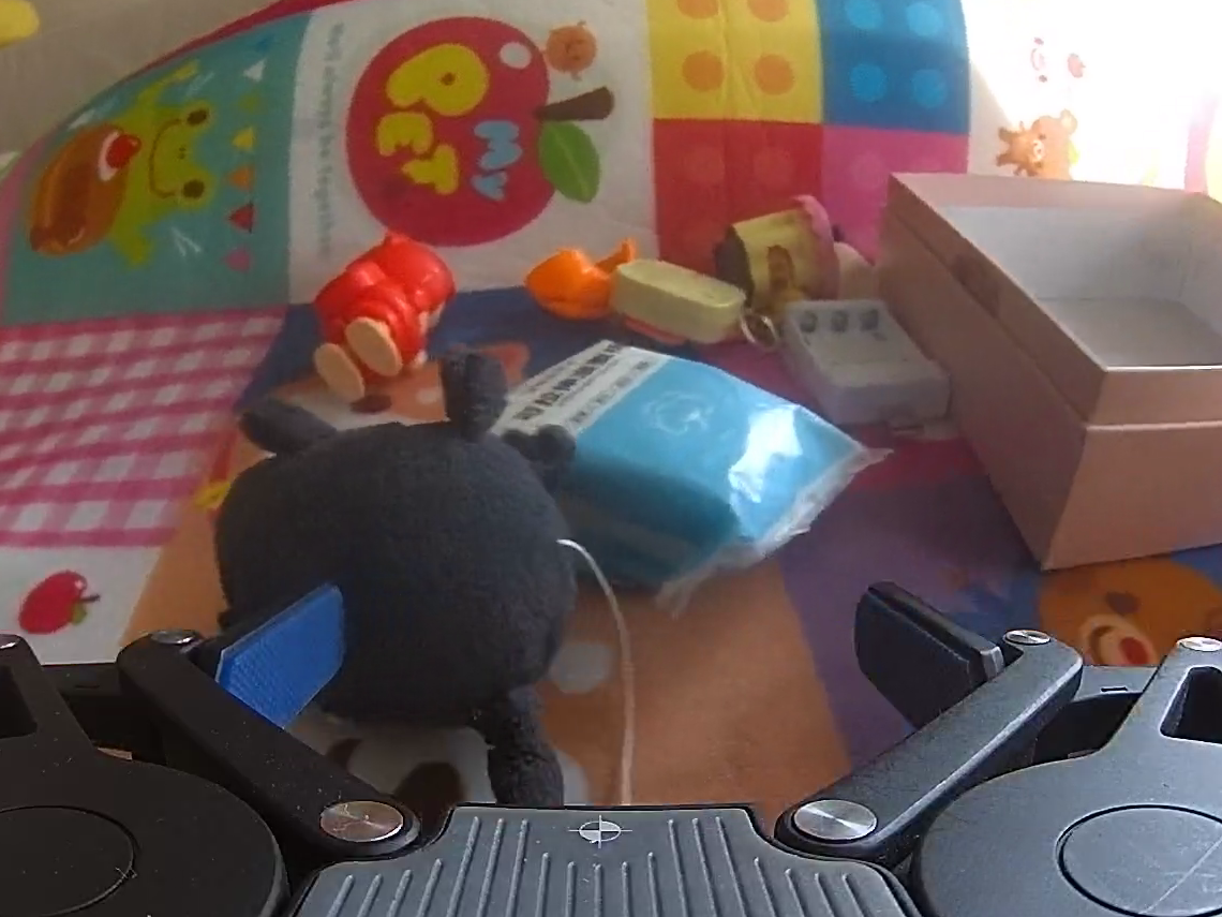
Operator: To drag a selection box from the center of the blue packet @ x=698, y=472 to the center of the orange toy @ x=376, y=312 in top-origin pixel coordinates, would the y displacement be negative or positive?
Robot: negative
Operator: Printing this photo line by line beginning at the top, would the orange toy @ x=376, y=312 start printing later than the black plush toy @ x=435, y=526?
Robot: no
Operator: When the wrist drifts left in the image from above the orange toy @ x=376, y=312, is it going toward or away from the blue packet @ x=698, y=472?
Robot: away from
Operator: If a pointer moved straight across the picture from right to left, would it pass the blue packet @ x=698, y=472 before the orange toy @ x=376, y=312?
Robot: yes
Operator: Someone says the black plush toy @ x=435, y=526 is farther from the camera than the orange toy @ x=376, y=312. Are they right?
Robot: no
Operator: Pulled directly away from the camera, would the black plush toy @ x=435, y=526 lead the way ahead of the orange toy @ x=376, y=312?
Robot: no
